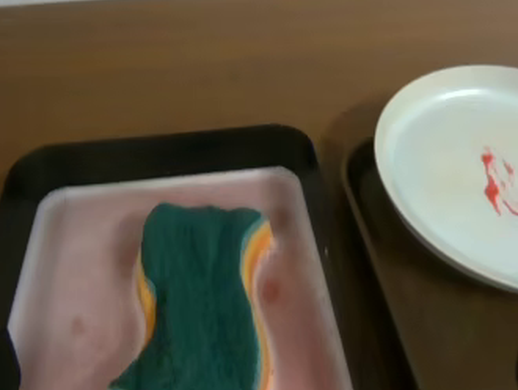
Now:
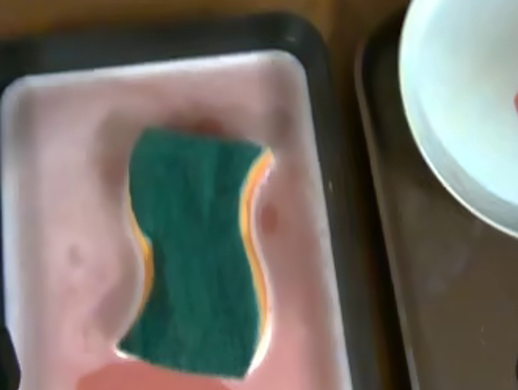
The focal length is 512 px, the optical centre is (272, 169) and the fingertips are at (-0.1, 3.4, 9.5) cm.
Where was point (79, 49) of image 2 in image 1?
[111, 158]
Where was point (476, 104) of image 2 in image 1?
[450, 195]
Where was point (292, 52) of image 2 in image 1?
[288, 167]
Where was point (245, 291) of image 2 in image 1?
[244, 331]
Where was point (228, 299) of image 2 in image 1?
[227, 342]
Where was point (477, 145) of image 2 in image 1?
[460, 227]
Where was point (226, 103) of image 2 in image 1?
[232, 204]
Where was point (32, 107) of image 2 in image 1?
[64, 212]
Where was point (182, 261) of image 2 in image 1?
[184, 304]
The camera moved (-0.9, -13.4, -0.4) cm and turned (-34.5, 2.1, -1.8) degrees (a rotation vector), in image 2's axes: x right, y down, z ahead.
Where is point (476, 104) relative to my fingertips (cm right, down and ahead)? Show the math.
Same point in image 1: (450, 195)
Lens distortion: small
Without the rotation = (450, 195) rotated by (34.5, -2.1, 1.8) degrees = (461, -137)
Disparity in y = -137 − 104 = -241 px
Pixels from centre = -137 − 169 = -306 px
Depth = (focal length × move down − pixels from centre × move ahead) ÷ disparity = (512 × (-13.4) − (-306) × (-0.4)) ÷ (-241) = (-6860.8 − 122.4) ÷ (-241) = -6983.2 ÷ (-241) = 29.0 cm
Right of the camera = (x − centre x) × depth ÷ focal length = (476 − 272) × 29.0 ÷ 512 = 11.6 cm
Down from the camera = (y − centre y) × depth ÷ focal length = (104 − 169) × 29.0 ÷ 512 = -3.7 cm
From the fingertips = (right, down, depth) − fingertips = (11.6, -3.7, 29.0) − (-0.1, 3.4, 9.5) = (11.7, -7.1, 19.5) cm
Would the fingertips close on that exact spot? no
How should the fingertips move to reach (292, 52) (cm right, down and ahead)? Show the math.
Same point in image 1: (288, 167)
Lens distortion: small
Without the rotation = (288, 167) rotated by (34.5, -2.1, 1.8) degrees = (276, -185)
Disparity in y = -185 − 52 = -237 px
Pixels from centre = -185 − 169 = -354 px
Depth = (focal length × move down − pixels from centre × move ahead) ÷ disparity = (512 × (-13.4) − (-354) × (-0.4)) ÷ (-237) = (-6860.8 − 141.6) ÷ (-237) = -7002.4 ÷ (-237) = 29.5 cm
Right of the camera = (x − centre x) × depth ÷ focal length = (292 − 272) × 29.5 ÷ 512 = 1.2 cm
Down from the camera = (y − centre y) × depth ÷ focal length = (52 − 169) × 29.5 ÷ 512 = -6.7 cm
From the fingertips = (right, down, depth) − fingertips = (1.2, -6.7, 29.5) − (-0.1, 3.4, 9.5) = (1.3, -10.1, 20.0) cm
Would the fingertips close on that exact spot? no
